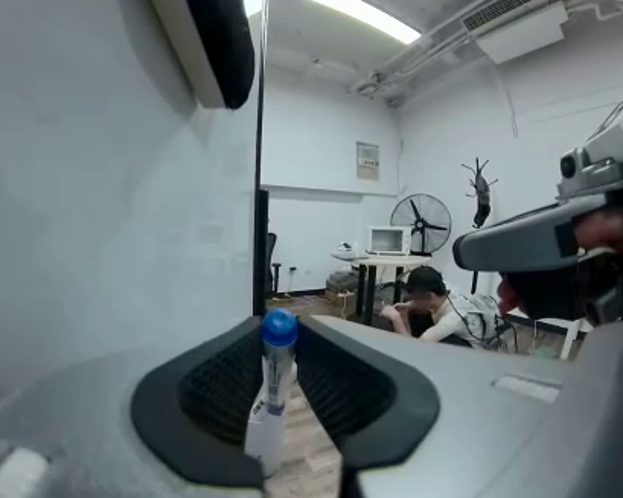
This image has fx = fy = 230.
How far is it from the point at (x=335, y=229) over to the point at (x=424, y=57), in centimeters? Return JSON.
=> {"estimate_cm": 256.0}
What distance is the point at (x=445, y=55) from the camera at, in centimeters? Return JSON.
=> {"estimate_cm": 215.2}
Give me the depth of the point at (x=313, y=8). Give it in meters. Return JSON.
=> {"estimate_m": 1.619}
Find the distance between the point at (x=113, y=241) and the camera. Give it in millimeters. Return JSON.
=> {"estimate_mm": 72}
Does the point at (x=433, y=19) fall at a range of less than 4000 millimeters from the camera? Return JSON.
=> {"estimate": true}
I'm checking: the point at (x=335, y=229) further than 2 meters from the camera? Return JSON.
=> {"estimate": true}
